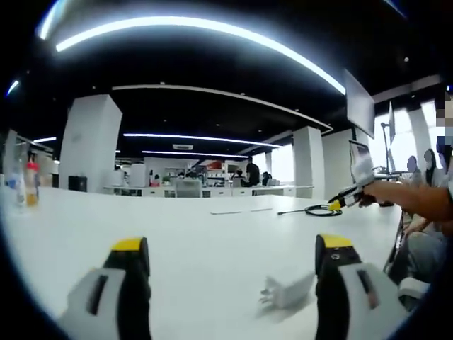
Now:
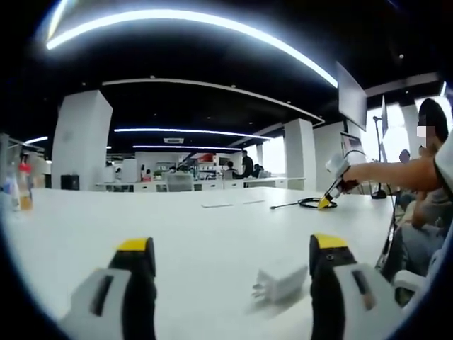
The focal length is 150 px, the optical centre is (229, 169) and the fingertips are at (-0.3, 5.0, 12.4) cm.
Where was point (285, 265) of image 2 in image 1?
[292, 271]
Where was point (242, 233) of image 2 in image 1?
[249, 240]
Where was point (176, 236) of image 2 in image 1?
[182, 241]
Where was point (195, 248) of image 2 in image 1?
[201, 253]
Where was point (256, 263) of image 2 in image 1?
[263, 270]
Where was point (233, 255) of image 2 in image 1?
[240, 261]
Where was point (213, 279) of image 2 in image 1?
[219, 284]
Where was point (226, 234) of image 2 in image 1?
[233, 240]
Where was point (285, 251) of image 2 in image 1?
[292, 259]
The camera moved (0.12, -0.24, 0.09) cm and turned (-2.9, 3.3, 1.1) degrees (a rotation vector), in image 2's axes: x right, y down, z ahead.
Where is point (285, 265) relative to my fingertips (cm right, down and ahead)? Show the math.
In image 1: (292, 271)
Lens distortion: too large to triangulate
Depth ≈ 12.3 cm
Right of the camera ≈ 5.6 cm
Down from the camera ≈ 9.7 cm
Offset = (right, down, depth) − fingertips = (5.6, 9.7, 12.3) − (-0.3, 5.0, 12.4) = (5.9, 4.7, -0.1) cm
Between the fingers? no
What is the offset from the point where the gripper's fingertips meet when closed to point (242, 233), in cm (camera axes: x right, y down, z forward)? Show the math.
In image 1: (249, 240)
Lens distortion: small
Corrected for the turn = (249, 240) rotated by (2.9, -3.3, -1.1) degrees = (241, 230)
Parallax in y = 230 − 233 = -3 px, too small to triangulate
Depth ≈ 31.7 cm
Right of the camera ≈ 2.8 cm
Down from the camera ≈ 14.4 cm
Offset = (right, down, depth) − fingertips = (2.8, 14.4, 31.7) − (-0.3, 5.0, 12.4) = (3.1, 9.4, 19.3) cm
Between the fingers? no
